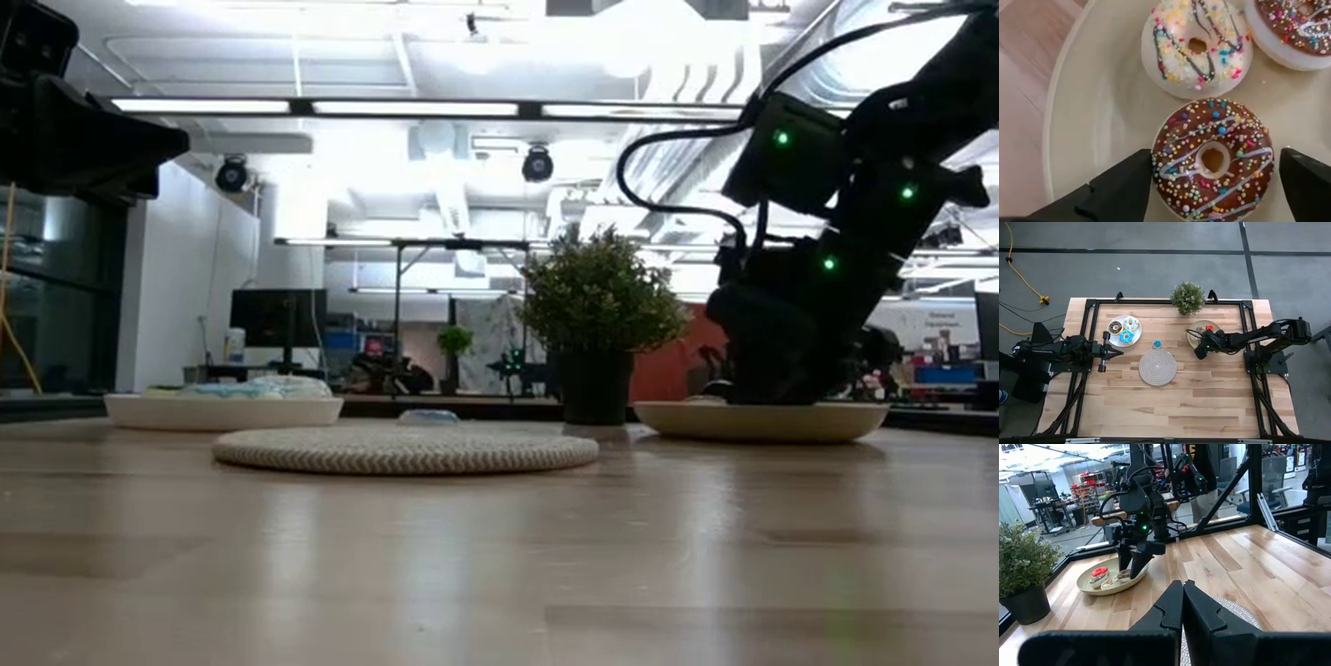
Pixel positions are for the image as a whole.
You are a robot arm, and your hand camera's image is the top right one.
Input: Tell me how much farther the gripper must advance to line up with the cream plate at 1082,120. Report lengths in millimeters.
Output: 9mm
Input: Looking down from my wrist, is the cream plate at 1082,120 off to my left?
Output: yes
